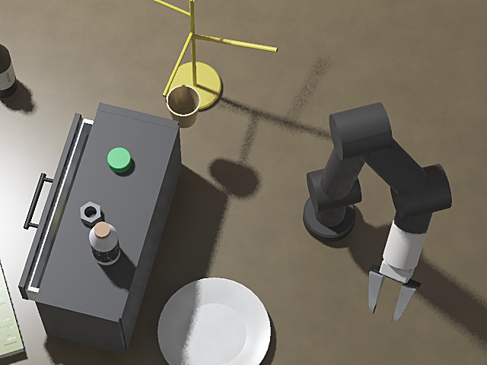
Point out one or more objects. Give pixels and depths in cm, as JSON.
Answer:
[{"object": "cup", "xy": [183, 105], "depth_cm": 326.3}, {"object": "nut", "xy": [88, 207], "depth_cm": 311.4}]

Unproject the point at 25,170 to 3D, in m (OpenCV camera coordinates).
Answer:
(-0.462, -0.025, 3.387)

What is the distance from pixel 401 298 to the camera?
297.1 centimetres

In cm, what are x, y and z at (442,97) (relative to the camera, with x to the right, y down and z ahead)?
(43.1, -18.4, 346.3)

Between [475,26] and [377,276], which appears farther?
[475,26]

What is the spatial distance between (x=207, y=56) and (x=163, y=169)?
16.70 inches

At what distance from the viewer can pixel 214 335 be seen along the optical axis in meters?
3.247

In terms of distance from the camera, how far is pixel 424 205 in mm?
2854

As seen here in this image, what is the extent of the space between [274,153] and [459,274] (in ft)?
1.533

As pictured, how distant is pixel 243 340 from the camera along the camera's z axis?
3.244 meters

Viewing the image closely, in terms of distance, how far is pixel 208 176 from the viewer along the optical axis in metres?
3.386

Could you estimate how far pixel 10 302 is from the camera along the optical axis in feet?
10.648

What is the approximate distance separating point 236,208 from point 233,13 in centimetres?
46.5

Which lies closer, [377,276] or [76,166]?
[377,276]

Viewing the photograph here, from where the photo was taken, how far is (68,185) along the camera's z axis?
3.231 meters

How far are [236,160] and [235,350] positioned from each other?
41.9 centimetres

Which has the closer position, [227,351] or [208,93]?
[227,351]

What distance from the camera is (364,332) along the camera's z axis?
10.687ft
